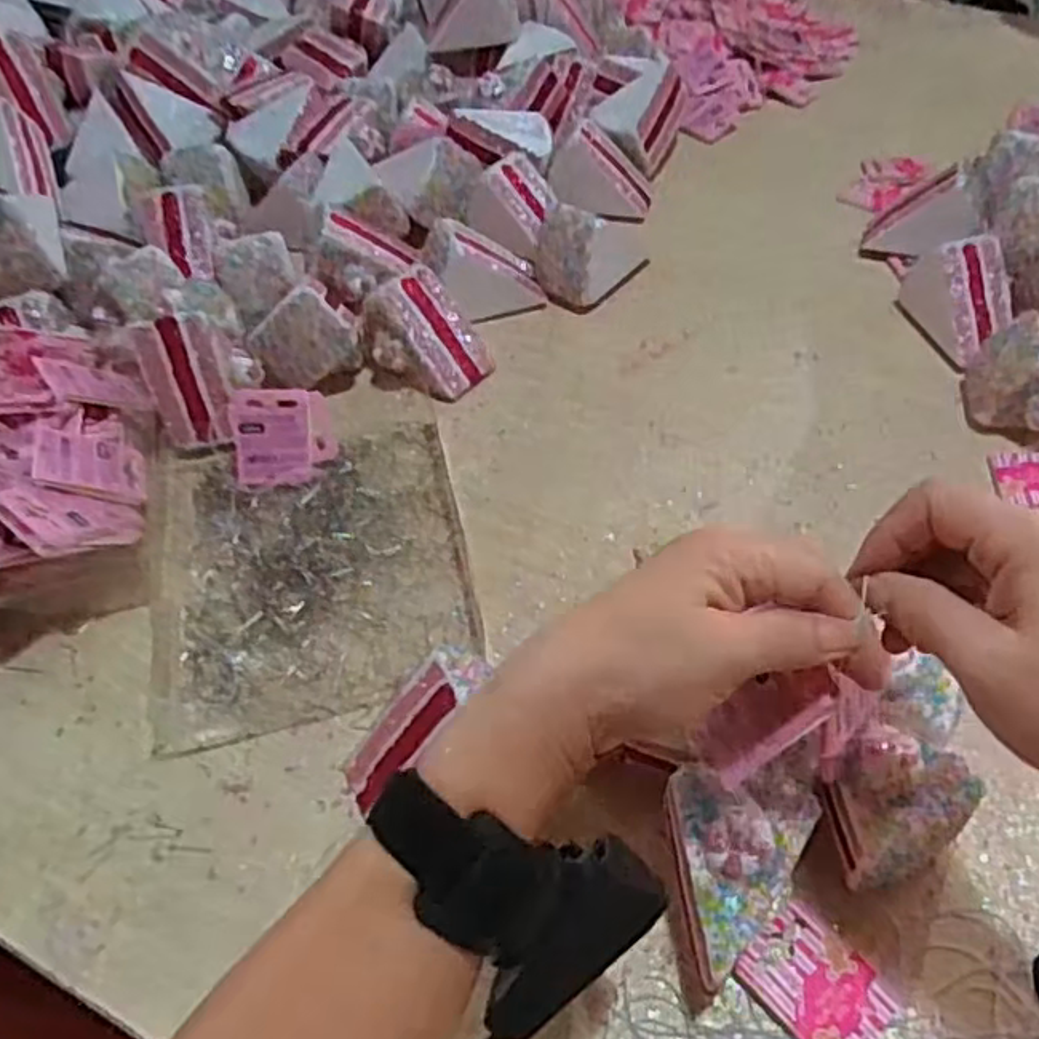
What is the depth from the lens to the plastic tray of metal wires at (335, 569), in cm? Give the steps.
Edge pixels: (432, 423), (156, 753)
Real size across the view ≈ 26.2 cm
Size in the image = sqrt((432 - 156)^2 + (753 - 423)^2) = 430 px
Focal length ≈ 900 px
Depth = focal length * real size / size in the image = 900 * 26.2 / 430 = 54.8 cm
